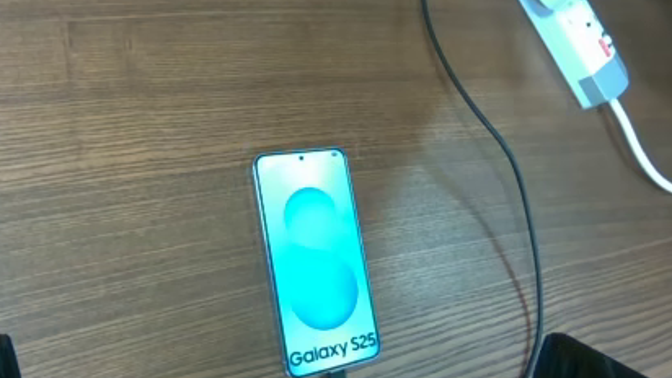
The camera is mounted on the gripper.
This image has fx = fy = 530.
Query: distance from camera to the spot at (393, 39)?
[A] 10.0 inches [B] 16.9 inches
Result: B
Query: What's the distance to the spot at (586, 318) from the camera position?
[A] 18.7 inches [B] 33.0 inches
Result: A
Query: depth from camera for the spot at (206, 38)
[A] 23.4 inches [B] 8.1 inches [C] 13.8 inches [D] 39.9 inches
Result: C
